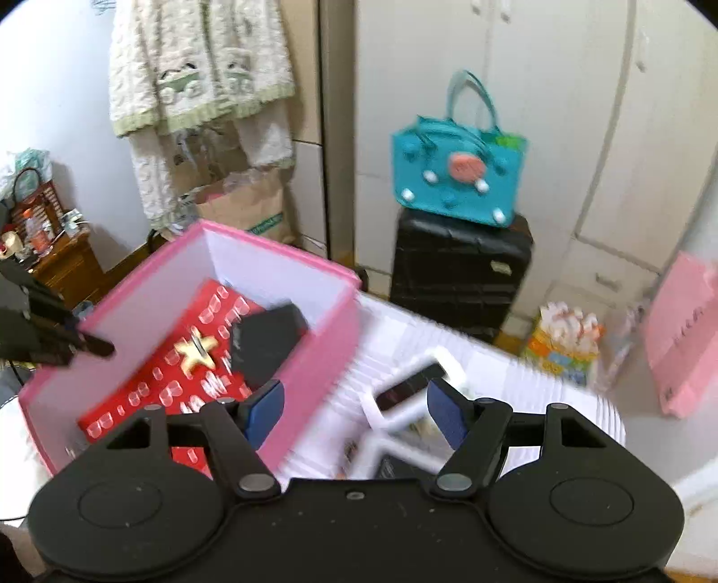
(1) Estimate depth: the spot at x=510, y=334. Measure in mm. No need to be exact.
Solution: 1166
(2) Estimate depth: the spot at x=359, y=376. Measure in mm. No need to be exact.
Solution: 343
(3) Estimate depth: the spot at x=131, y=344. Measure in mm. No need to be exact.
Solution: 304
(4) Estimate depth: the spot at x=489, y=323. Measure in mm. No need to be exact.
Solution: 883
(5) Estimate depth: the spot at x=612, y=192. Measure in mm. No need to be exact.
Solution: 658
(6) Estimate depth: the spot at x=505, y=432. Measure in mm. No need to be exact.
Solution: 80
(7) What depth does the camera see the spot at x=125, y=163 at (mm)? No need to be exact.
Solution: 1092
